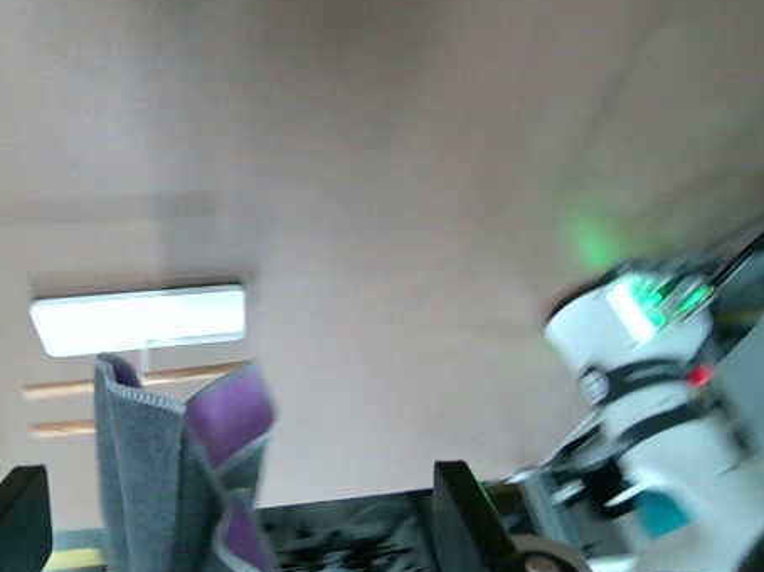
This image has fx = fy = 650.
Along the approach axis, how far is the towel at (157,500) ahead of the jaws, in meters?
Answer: About 0.045m, forward only.
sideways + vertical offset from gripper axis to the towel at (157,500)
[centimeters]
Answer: Move 3.1cm left and 3.3cm down.
